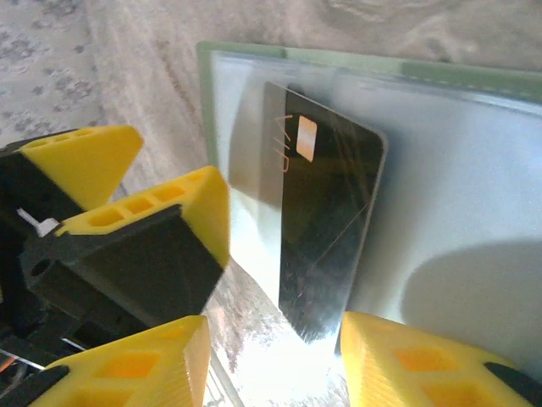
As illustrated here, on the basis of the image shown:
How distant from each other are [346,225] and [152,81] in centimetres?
21.0

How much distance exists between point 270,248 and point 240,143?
0.049 metres

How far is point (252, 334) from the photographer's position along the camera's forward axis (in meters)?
0.191

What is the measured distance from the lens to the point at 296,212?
0.122 m

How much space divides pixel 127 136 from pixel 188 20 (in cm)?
8.0

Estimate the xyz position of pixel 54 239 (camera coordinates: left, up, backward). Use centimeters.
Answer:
(6.8, -1.1, -10.3)

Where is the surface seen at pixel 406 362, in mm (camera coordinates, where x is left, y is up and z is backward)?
(-29, -35, -72)

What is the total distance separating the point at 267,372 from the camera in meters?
0.186

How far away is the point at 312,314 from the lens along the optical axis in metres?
0.129

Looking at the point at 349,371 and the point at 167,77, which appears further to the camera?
the point at 167,77

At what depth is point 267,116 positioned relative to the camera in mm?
126

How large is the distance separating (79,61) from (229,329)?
49.0cm

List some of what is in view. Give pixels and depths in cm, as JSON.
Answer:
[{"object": "glossy black rectangular credit card", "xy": [326, 229], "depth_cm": 10.9}]

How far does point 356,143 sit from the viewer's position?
0.292ft

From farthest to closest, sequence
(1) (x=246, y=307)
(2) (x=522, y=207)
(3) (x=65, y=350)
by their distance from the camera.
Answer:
1. (1) (x=246, y=307)
2. (3) (x=65, y=350)
3. (2) (x=522, y=207)

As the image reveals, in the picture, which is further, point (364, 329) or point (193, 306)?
point (193, 306)

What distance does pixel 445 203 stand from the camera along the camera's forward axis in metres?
0.075

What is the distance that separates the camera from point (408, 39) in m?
0.074
